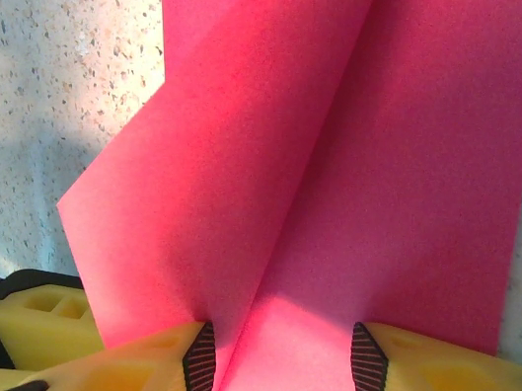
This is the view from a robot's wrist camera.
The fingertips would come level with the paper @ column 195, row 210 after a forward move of 0.6 centimetres.
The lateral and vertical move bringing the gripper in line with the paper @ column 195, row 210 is 1.9 centimetres to the left and 3.2 centimetres up.
